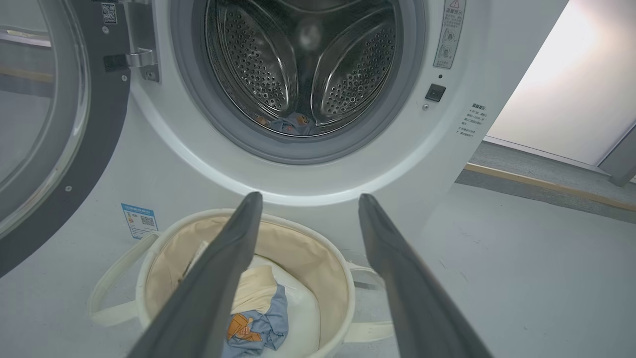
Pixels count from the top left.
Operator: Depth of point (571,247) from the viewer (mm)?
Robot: Roughly 933 mm.
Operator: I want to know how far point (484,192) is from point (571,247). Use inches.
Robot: Roughly 14.9 in.
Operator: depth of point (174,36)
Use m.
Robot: Roughly 0.306 m.
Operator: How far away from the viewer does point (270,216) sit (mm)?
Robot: Roughly 456 mm.
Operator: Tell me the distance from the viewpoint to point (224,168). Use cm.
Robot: Roughly 42.7 cm.
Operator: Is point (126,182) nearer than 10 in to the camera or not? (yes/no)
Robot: No.
